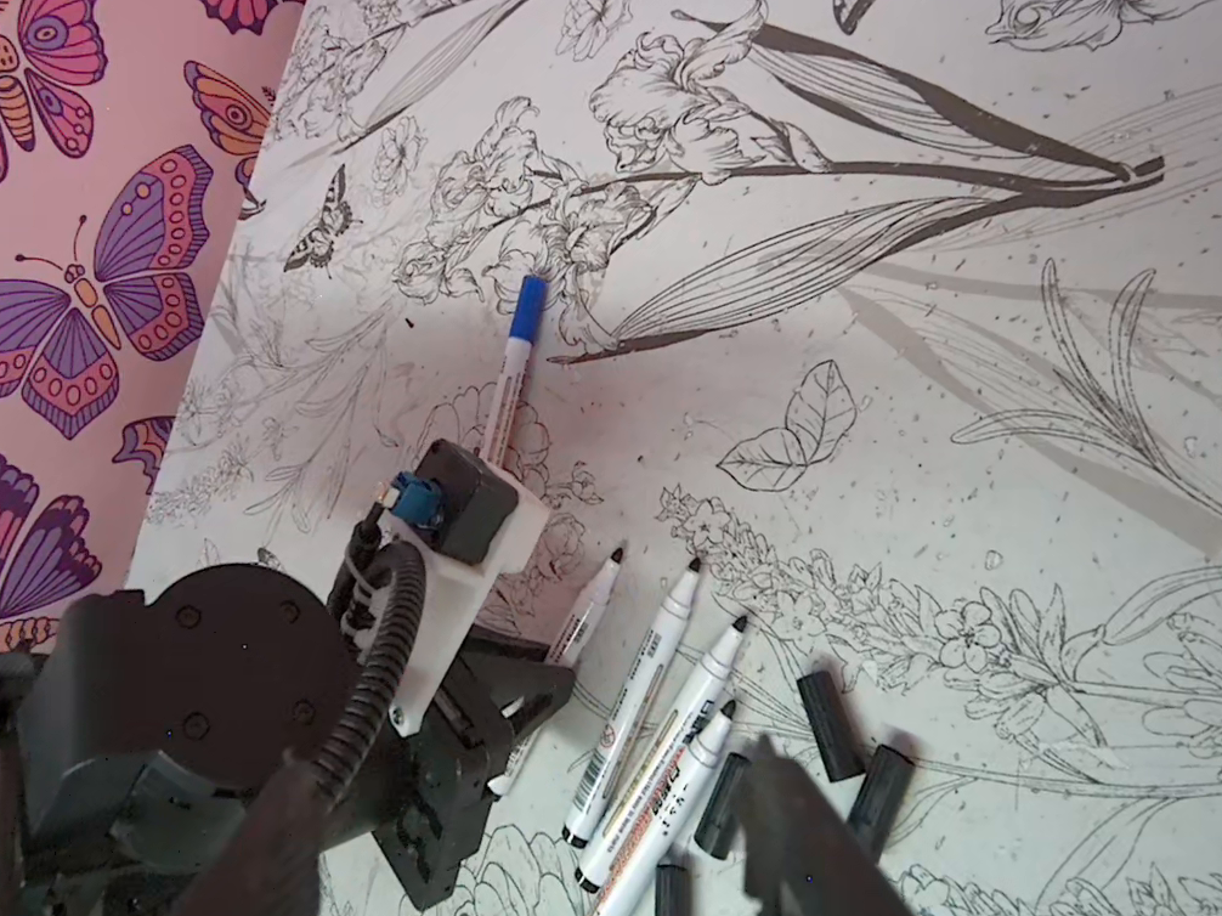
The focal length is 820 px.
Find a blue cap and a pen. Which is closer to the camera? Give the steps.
Blue cap: pixel (532, 287), depth: about 45.8 cm
Pen: pixel (669, 621), depth: about 35.1 cm
Comparison: 35.1 < 45.8
Answer: pen
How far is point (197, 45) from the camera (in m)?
0.752
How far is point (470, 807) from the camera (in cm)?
29.1
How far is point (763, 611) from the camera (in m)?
0.339
